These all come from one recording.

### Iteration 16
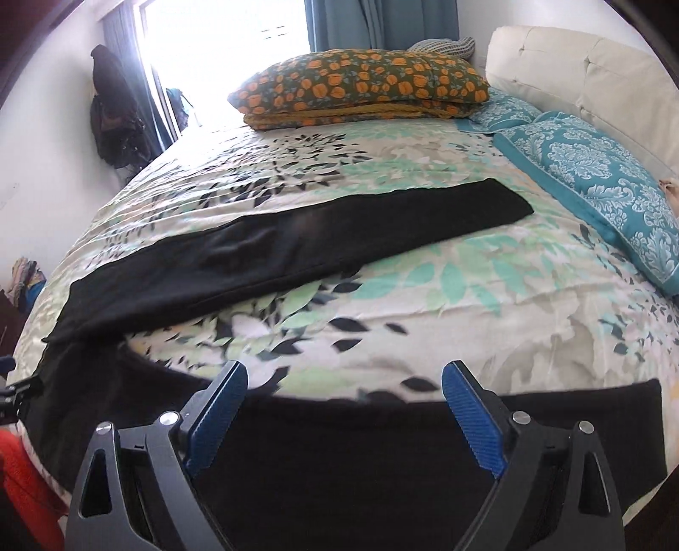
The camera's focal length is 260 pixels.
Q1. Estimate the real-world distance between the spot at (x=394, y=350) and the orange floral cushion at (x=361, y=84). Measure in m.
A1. Looks like 0.874 meters.


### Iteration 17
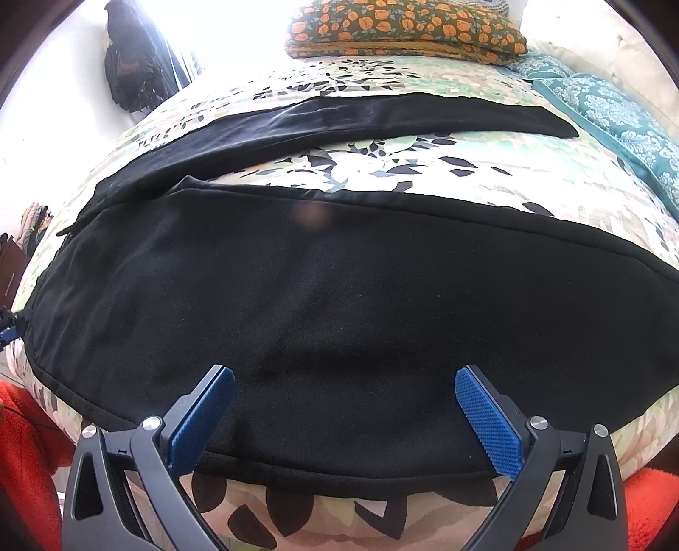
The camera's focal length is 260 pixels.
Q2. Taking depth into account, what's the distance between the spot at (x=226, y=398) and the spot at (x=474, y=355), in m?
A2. roughly 0.113 meters


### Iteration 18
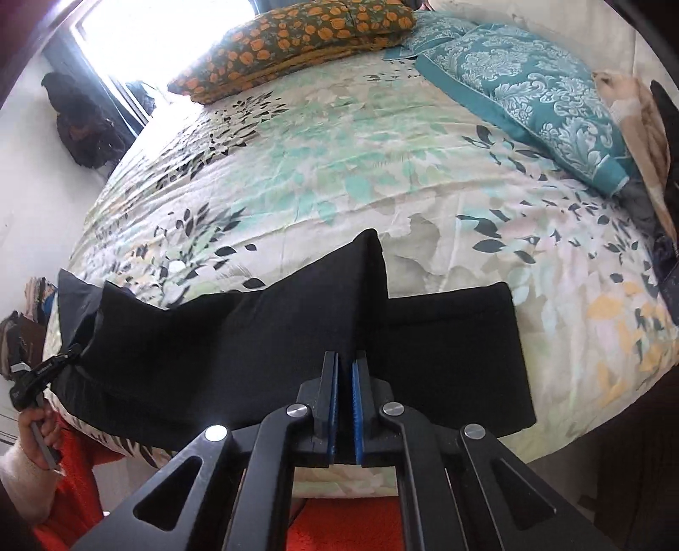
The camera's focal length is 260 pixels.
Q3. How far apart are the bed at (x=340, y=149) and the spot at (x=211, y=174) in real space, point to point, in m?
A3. Best guess: 0.295 meters.

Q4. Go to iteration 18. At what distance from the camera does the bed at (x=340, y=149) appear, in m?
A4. The depth is 0.389 meters.

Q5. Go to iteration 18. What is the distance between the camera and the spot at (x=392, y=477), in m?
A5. Its depth is about 0.182 meters.

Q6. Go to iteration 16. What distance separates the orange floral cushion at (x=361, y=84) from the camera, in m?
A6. The orange floral cushion at (x=361, y=84) sits about 0.678 meters away.

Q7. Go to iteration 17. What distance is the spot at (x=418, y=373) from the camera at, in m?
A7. It's roughly 0.108 meters from the lens.

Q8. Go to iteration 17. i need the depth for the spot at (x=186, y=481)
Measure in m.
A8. Roughly 0.093 meters from the viewpoint.

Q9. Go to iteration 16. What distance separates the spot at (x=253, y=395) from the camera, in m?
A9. Somewhere near 0.196 meters.

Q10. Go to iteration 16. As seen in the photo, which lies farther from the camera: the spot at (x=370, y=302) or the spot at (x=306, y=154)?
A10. The spot at (x=306, y=154).

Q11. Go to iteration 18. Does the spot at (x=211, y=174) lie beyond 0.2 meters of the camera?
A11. yes

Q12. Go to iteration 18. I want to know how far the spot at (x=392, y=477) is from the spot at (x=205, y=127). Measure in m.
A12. approx 0.993 meters

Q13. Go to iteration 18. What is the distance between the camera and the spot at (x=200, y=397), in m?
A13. The spot at (x=200, y=397) sits about 0.217 meters away.

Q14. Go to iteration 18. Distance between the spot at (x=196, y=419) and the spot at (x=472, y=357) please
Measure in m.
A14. Somewhere around 0.259 meters.

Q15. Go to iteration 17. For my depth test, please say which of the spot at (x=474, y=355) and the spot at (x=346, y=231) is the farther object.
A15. The spot at (x=346, y=231) is further away.

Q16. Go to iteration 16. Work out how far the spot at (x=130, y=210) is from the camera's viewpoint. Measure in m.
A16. It's about 0.556 meters away.

